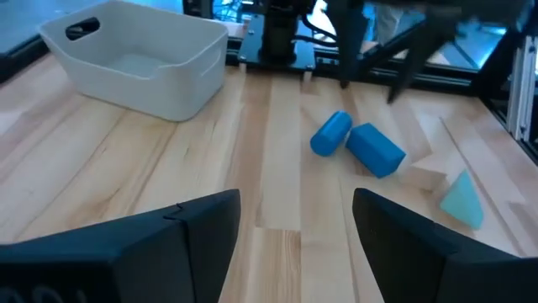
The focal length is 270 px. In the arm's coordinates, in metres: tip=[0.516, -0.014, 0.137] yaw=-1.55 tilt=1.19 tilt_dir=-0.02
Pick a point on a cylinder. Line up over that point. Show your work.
Cylinder: at (329, 135)
Where the gripper would land: below the picture
Gap right in the picture ≈ 0.068 m
Gap up in the picture ≈ 0.183 m
Picture right, in the arm's axes = (cos(yaw), sin(yaw)) = (cos(-1.55), sin(-1.55)) = (0.021, -1.000)
Picture up, in the arm's axes = (-sin(yaw), cos(yaw)) = (1.000, 0.021)
Move = gap right × picture right + gap up × picture up = 0.068 × (0.021, -1.000) + 0.183 × (1.000, 0.021) = (0.184, -0.064) m
Target = tip + move = (0.516, -0.014) + (0.184, -0.064) = (0.700, -0.078) m
Distance to move = √(0.184² + (-0.064)²) = 0.195 m
Lined up before the move (within 0.02 m)? 0.195 ≥ 0.02, so no
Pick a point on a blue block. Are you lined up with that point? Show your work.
Blue block: at (371, 146)
Where the gripper would land: below the picture
Gap right in the picture ≈ 0.115 m
Gap up in the picture ≈ 0.171 m
Picture right, in the arm's axes = (cos(yaw), sin(yaw)) = (cos(-1.55), sin(-1.55)) = (0.021, -1.000)
Picture up, in the arm's axes = (-sin(yaw), cos(yaw)) = (1.000, 0.021)
Move = gap right × picture right + gap up × picture up = 0.115 × (0.021, -1.000) + 0.171 × (1.000, 0.021) = (0.173, -0.111) m
Target = tip + move = (0.516, -0.014) + (0.173, -0.111) = (0.689, -0.125) m
Distance to move = √(0.173² + (-0.111)²) = 0.206 m
Lined up (within 0.02 m)? 0.206 ≥ 0.02, so no
